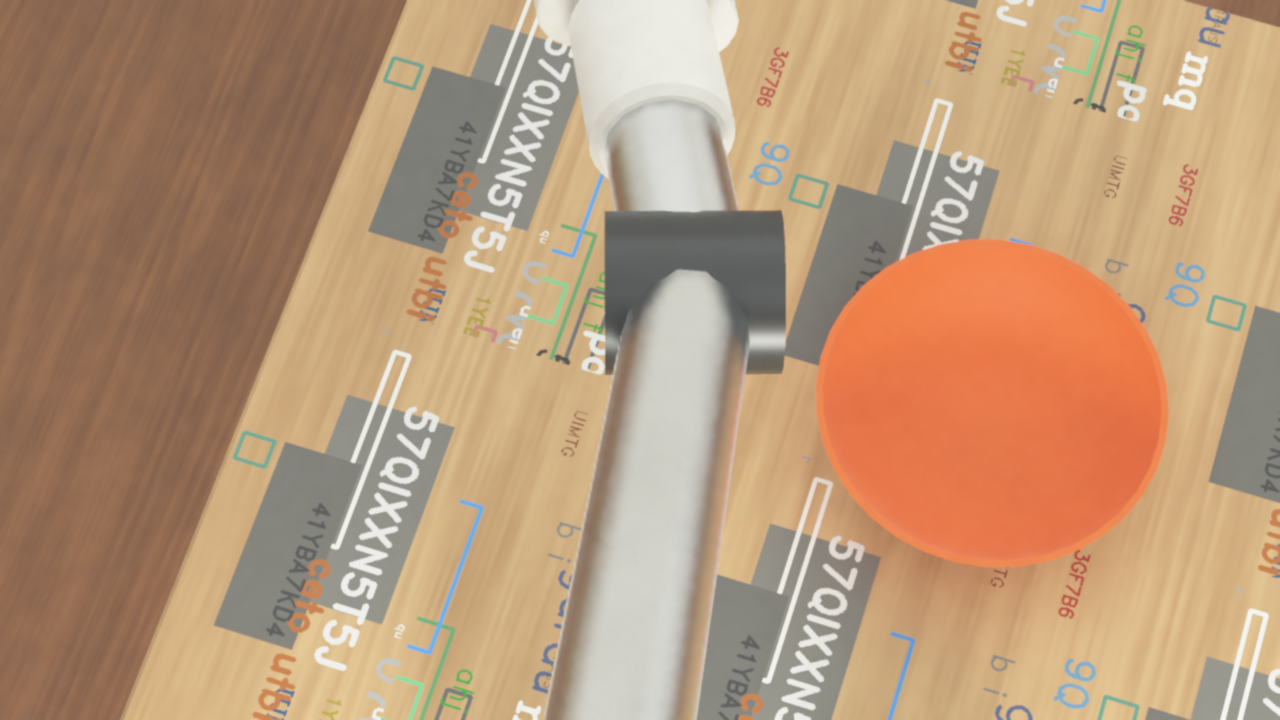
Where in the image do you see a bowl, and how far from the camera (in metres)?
(992, 403), 1.320 metres

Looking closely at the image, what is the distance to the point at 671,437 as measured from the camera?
880 mm

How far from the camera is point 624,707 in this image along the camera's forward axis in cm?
78.5

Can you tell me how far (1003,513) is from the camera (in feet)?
4.267

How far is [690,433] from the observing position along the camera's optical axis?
0.884m

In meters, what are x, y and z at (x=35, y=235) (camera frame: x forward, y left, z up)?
(2.091, 0.417, 0.086)

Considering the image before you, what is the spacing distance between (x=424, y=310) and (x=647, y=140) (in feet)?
1.180

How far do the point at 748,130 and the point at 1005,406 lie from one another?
0.175 m

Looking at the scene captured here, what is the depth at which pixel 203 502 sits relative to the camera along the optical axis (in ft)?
6.621

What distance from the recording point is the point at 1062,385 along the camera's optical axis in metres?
1.323

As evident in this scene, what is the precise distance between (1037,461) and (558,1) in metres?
0.365

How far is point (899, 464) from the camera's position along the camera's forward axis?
1309 millimetres

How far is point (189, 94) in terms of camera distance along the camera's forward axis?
213.4cm

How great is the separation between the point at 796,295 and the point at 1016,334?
98mm

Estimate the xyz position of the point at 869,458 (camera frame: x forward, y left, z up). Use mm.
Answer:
(1300, -98, -42)

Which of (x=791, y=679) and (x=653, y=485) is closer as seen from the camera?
(x=653, y=485)

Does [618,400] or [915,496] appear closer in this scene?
[618,400]
